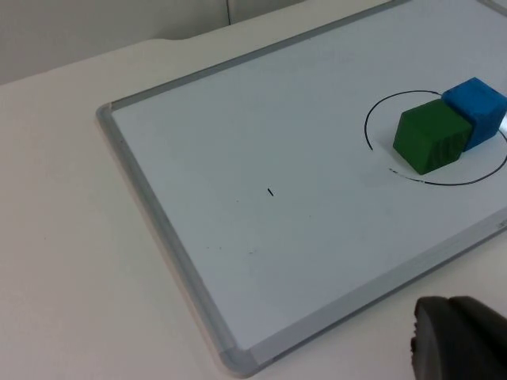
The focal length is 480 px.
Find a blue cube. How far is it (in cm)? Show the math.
Pixel: (483, 106)
Edges: (465, 82), (492, 136)
Span in pixels = √((492 - 465)² + (136 - 82)²) = 60 px
Actual span ≈ 6.5 cm
Depth = focal length × actual span / span in pixels = 480 × 6.5 / 60 = 52.0 cm
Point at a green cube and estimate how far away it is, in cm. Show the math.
Pixel: (433, 134)
Edges: (407, 111), (456, 160)
Span in pixels = √((456 - 407)² + (160 - 111)²) = 69 px
Actual span ≈ 7.4 cm
Depth = focal length × actual span / span in pixels = 480 × 7.4 / 69 = 51.5 cm
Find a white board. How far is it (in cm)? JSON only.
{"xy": [287, 261], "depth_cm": 45.2}
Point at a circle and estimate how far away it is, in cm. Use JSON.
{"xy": [398, 95], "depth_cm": 59.8}
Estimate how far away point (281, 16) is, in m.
0.747
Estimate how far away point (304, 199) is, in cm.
49.9
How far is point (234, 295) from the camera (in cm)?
43.2
